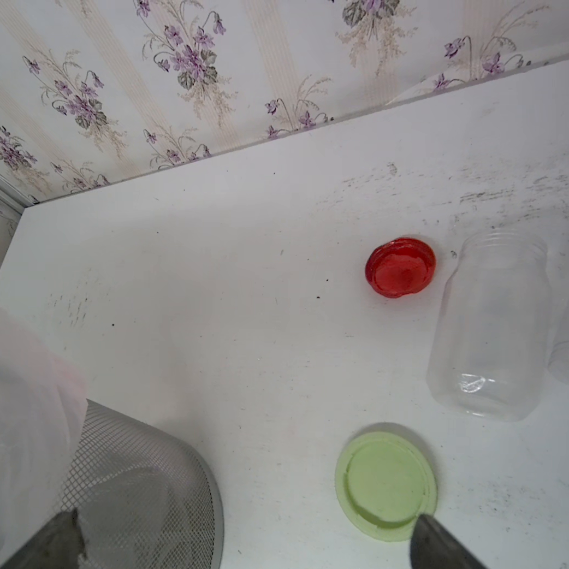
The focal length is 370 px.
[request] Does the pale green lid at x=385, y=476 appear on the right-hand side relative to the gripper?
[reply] yes
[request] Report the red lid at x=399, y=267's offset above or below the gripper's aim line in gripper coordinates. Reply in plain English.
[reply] Move 1.2in down.
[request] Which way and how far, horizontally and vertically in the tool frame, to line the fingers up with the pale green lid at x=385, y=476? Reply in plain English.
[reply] Move 4.7in to the right and 6.2in down.
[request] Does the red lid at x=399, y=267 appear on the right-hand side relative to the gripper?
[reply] yes
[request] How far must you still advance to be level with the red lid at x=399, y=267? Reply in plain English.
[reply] 11.9in along the approach axis.
